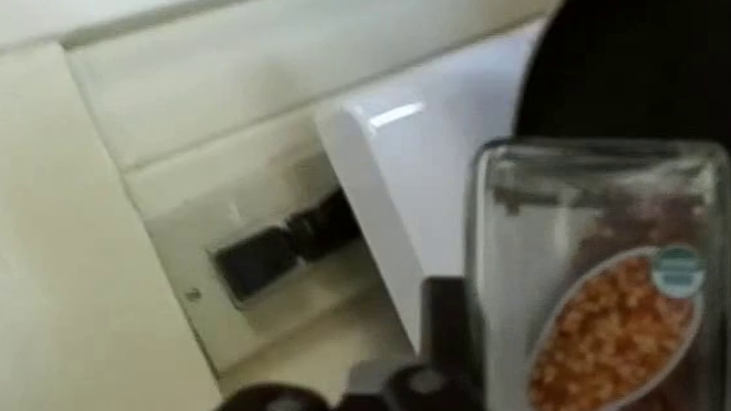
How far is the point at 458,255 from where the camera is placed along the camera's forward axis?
16.39 inches

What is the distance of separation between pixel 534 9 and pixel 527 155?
1.634 feet

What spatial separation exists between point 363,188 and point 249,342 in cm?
9.9

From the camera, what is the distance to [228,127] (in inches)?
18.69

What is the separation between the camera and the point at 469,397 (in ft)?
0.396

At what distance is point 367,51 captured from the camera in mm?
536

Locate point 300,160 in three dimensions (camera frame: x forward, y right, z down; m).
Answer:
(0.494, -0.033, -0.024)

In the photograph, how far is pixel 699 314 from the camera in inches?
5.55

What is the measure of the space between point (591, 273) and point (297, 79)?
377 millimetres

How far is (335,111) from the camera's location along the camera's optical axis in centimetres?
41.9

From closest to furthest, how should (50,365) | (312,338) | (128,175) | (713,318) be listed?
(713,318), (50,365), (128,175), (312,338)

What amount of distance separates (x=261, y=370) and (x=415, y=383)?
0.350 m

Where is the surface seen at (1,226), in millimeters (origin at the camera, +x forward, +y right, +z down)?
(394, -149, 9)

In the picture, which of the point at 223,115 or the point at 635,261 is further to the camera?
the point at 223,115

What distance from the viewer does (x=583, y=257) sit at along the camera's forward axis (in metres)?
0.143

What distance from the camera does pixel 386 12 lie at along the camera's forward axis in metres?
0.549

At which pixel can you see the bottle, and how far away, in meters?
[616, 331], 0.142 meters

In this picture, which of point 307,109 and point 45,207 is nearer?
point 45,207
